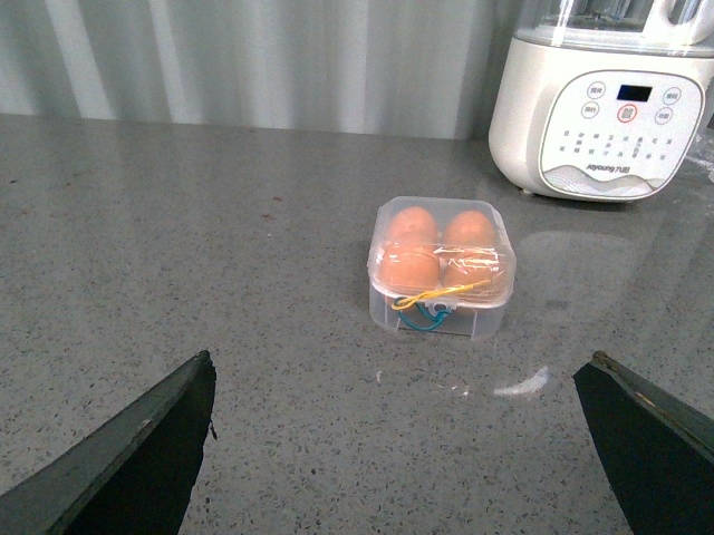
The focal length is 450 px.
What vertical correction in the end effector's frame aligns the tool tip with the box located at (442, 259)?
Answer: 6.9 cm down
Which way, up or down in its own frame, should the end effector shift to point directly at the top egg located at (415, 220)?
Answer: down
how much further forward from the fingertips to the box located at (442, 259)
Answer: 18.3 cm
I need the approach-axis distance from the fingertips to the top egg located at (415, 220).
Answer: 23.5 cm
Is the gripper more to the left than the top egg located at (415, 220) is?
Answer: yes
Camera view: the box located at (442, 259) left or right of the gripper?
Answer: right
